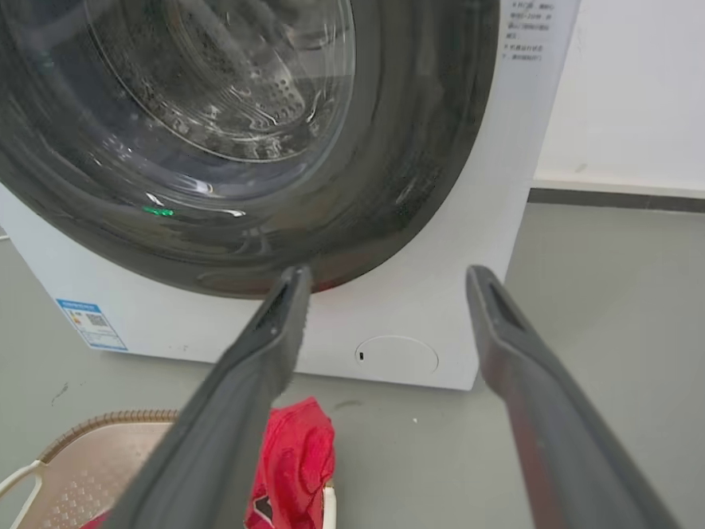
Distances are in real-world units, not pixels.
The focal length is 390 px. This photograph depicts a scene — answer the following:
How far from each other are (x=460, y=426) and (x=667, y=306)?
46.7 cm

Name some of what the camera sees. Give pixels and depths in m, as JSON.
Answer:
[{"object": "basket", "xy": [89, 468], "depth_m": 0.455}, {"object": "white wall", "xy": [670, 77], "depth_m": 0.742}]

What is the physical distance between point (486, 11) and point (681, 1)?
2.530ft

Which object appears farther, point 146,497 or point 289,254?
point 289,254

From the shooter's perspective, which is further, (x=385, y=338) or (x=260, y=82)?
(x=385, y=338)

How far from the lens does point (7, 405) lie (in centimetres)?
60.9

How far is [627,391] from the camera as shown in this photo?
0.558m

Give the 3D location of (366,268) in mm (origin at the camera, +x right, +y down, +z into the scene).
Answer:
(14, 4, 391)

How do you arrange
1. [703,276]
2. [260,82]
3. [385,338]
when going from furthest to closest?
[703,276], [385,338], [260,82]

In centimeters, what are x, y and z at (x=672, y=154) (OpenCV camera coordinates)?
(73.5, -25.2, 83.7)

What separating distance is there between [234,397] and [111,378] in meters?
0.685

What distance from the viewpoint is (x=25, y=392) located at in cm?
62.7

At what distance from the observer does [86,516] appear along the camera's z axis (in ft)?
1.491

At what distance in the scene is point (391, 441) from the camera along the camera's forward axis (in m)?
0.539

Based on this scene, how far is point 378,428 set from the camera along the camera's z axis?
0.555 m

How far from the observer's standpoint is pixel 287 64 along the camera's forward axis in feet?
1.185

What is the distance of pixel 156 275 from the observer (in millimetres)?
453

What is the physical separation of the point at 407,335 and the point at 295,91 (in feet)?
1.051
